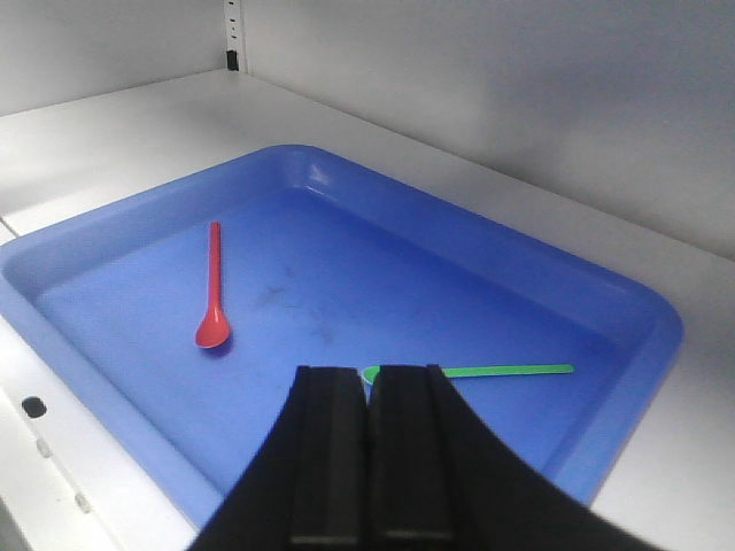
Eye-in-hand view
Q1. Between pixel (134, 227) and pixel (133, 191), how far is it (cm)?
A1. 9.6 cm

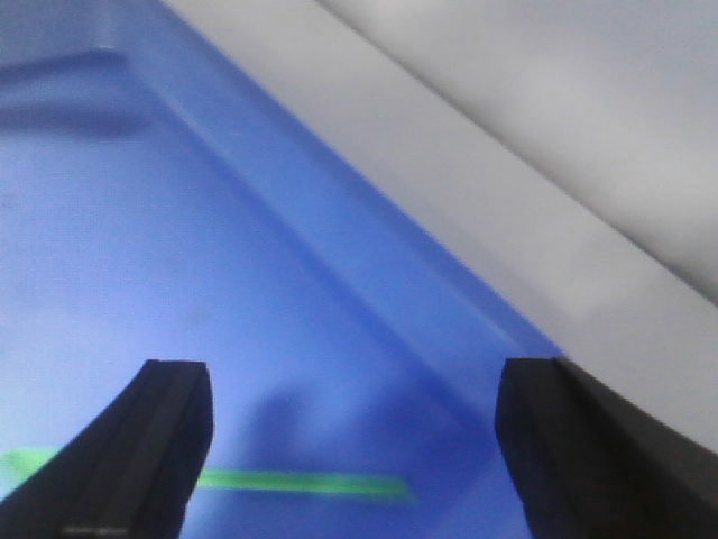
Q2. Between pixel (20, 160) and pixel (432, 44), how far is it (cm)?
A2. 24.2 cm

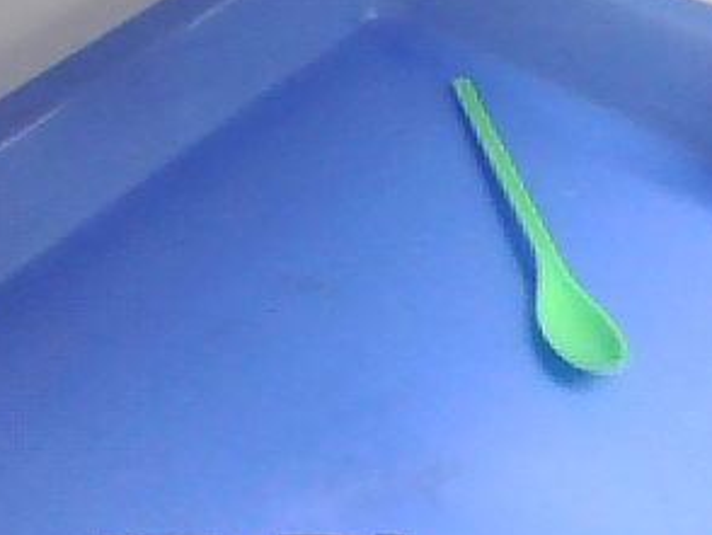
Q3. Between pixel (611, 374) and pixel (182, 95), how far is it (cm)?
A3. 13.5 cm

